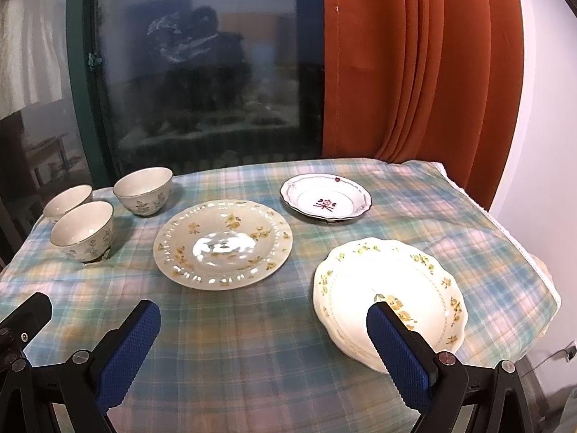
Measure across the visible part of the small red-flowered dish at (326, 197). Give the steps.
Actual size ~ 17.6 cm
Opposite edges: (281, 185), (370, 208)
Size in the image = sqrt((370 - 281)**2 + (208 - 185)**2) = 92 px
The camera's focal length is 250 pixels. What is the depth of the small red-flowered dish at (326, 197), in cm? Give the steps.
Distance = focal length * actual size / size in the image = 250 * 17.6 / 92 = 47.8 cm
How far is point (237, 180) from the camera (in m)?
0.580
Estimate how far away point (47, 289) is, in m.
0.307
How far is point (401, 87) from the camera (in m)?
0.478
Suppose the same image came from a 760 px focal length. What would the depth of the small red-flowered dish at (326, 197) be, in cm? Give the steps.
Distance = focal length * actual size / size in the image = 760 * 17.6 / 92 = 145.4 cm
